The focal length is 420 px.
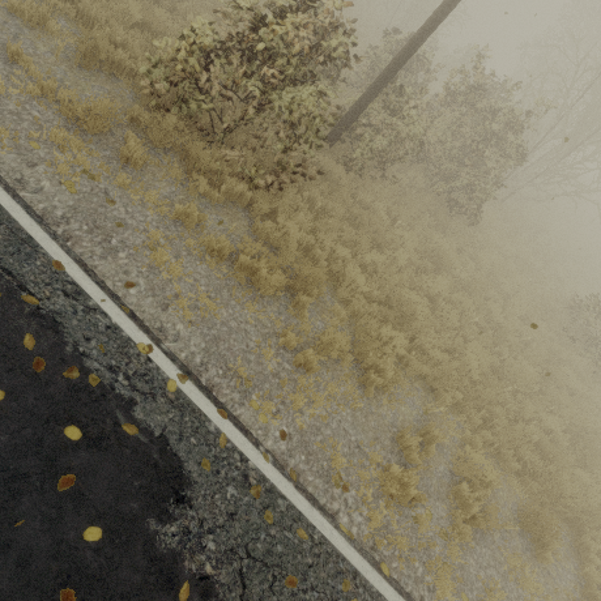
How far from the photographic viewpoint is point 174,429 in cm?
431

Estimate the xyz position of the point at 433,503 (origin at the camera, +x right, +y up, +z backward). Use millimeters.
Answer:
(1911, -2954, -6452)

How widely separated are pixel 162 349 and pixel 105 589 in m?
2.25

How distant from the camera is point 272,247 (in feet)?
23.8

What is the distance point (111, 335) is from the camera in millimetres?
4392

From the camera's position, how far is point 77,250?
478 centimetres

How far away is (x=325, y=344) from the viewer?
642 centimetres

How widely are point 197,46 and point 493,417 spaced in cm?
878

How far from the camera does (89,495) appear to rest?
11.5 feet

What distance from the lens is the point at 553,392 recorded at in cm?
1078

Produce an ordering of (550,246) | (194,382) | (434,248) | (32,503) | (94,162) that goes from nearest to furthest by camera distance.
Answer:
(32,503) → (194,382) → (94,162) → (434,248) → (550,246)

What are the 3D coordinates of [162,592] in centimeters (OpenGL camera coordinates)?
(-116, -241, -351)

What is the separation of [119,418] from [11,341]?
123cm

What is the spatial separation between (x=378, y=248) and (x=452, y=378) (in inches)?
132

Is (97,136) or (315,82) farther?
(315,82)

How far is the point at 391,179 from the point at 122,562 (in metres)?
10.3

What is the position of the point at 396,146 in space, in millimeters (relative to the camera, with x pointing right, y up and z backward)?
(2328, 3806, -10327)

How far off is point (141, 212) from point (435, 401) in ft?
19.9

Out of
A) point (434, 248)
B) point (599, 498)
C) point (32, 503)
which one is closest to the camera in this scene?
point (32, 503)

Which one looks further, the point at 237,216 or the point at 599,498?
the point at 599,498

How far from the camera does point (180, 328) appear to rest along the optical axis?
519cm

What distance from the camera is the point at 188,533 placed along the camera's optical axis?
12.7 ft

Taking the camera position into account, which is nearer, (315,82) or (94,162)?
(94,162)
